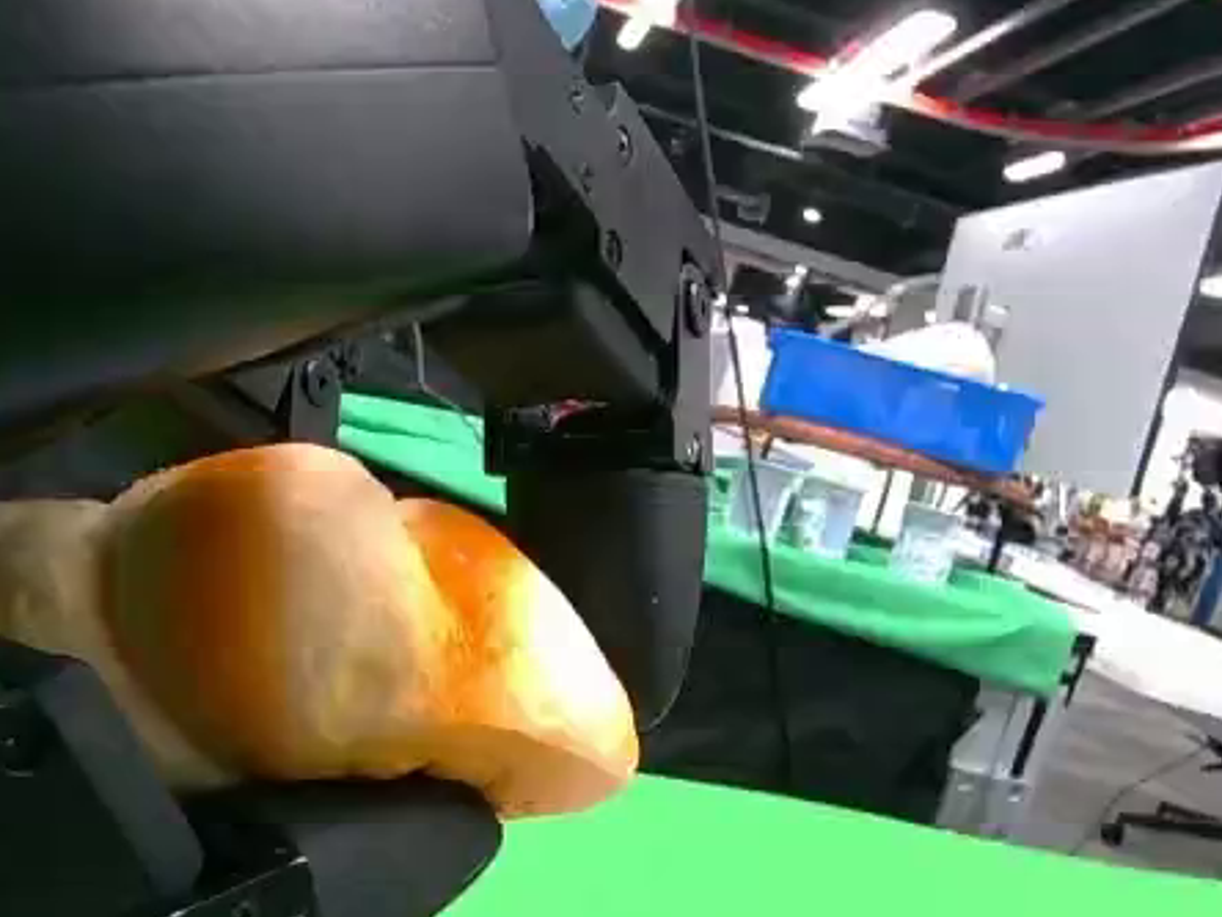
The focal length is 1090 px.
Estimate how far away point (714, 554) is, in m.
0.820
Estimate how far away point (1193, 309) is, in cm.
111.2
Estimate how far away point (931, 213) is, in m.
6.102
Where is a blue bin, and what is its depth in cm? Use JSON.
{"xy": [871, 406], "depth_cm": 93.7}
